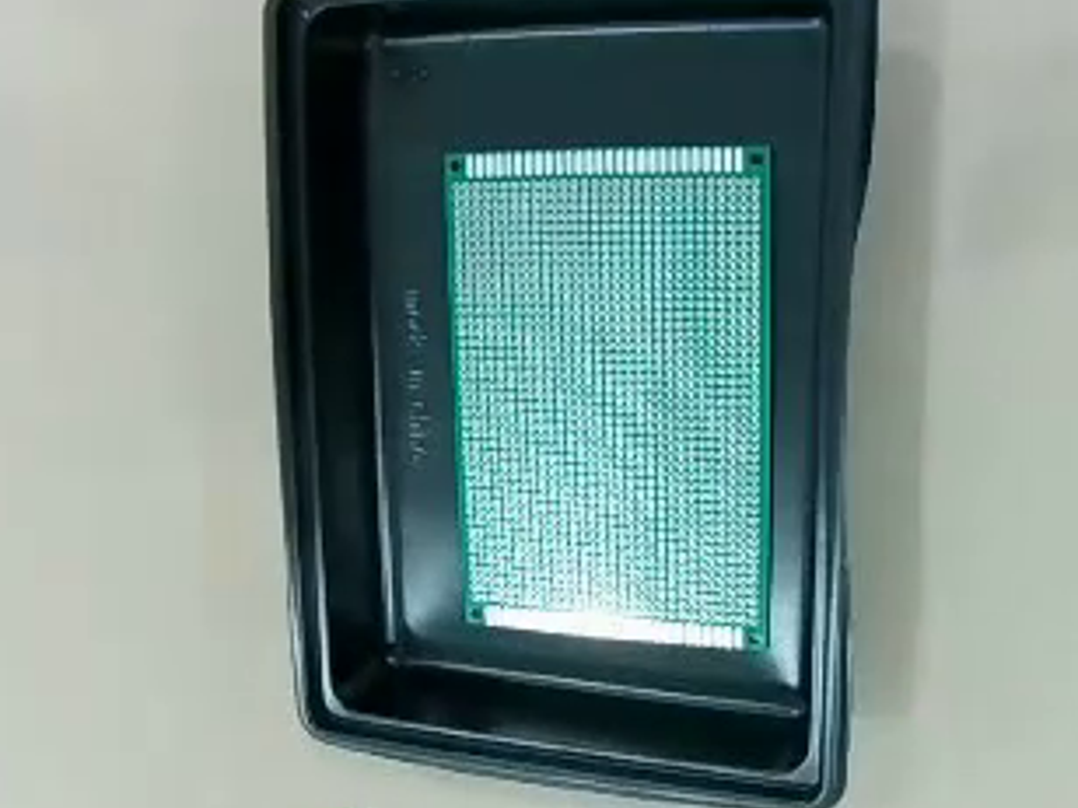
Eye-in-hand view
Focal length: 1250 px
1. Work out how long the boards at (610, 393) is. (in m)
around 0.12 m
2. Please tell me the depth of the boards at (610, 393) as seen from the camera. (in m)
Depth: 0.30 m.
